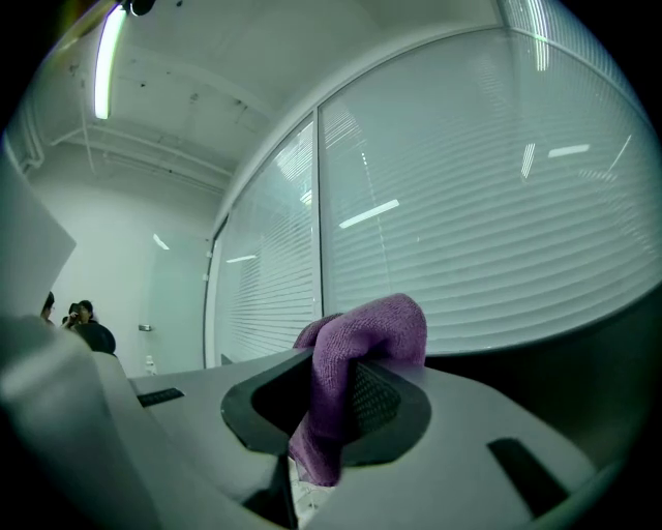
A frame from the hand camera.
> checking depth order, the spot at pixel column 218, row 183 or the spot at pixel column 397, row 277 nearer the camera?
the spot at pixel column 397, row 277
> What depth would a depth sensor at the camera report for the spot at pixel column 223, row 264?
116.5 cm
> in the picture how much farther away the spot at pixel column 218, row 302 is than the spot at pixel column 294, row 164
43.9 cm
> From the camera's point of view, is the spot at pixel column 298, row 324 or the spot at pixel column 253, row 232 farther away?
the spot at pixel column 253, row 232
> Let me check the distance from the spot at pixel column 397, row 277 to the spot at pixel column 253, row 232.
78.7 cm
